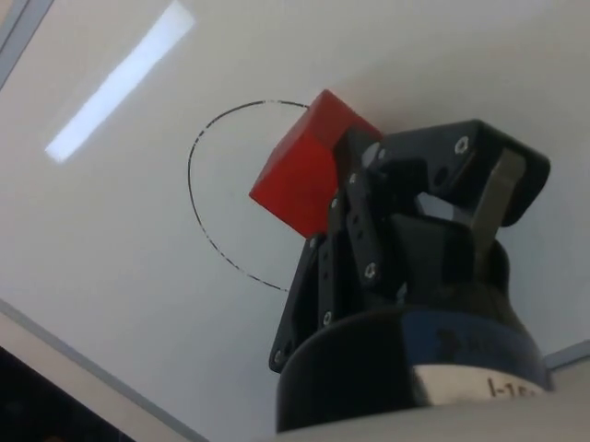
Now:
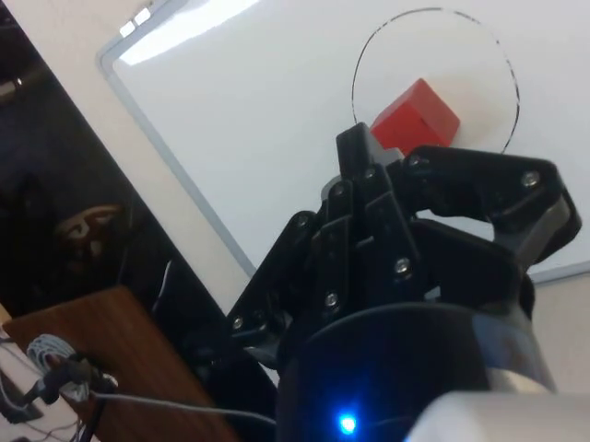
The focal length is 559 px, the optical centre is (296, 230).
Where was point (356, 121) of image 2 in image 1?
[216, 245]
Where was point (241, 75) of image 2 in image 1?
[61, 220]
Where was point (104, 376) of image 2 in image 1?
out of view
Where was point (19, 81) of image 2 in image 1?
out of view
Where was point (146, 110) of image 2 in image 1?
out of view
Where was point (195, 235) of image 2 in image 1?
[93, 392]
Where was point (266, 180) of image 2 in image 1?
[142, 325]
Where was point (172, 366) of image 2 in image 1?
out of view
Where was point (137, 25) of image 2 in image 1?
out of view
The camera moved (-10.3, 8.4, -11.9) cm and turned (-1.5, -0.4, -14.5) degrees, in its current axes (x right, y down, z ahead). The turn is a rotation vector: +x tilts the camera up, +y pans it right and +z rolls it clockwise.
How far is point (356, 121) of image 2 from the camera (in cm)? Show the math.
In image 1: (216, 245)
Lens distortion: small
Corrected for the turn = (216, 245) rotated by (1.5, 0.4, 14.5) degrees = (221, 211)
Parallax in x = 221 - 356 = -135 px
Pixels from centre = 221 - 296 = -75 px
Depth = (focal length · move right - pixels from centre · move ahead) / parallax = (559 · (-10.3) - (-75) · (-11.9)) / (-135) = (-5757.7 - 892.5) / (-135) = -6650.2 / (-135) = 49.3 cm
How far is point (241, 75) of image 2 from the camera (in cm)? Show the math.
In image 1: (61, 220)
Lens distortion: small
Corrected for the turn = (61, 220) rotated by (1.5, 0.4, 14.5) degrees = (77, 148)
Parallax in x = 77 - 241 = -164 px
Pixels from centre = 77 - 296 = -219 px
Depth = (focal length · move right - pixels from centre · move ahead) / parallax = (559 · (-10.3) - (-219) · (-11.9)) / (-164) = (-5757.7 - 2606.1) / (-164) = -8363.8 / (-164) = 51.0 cm
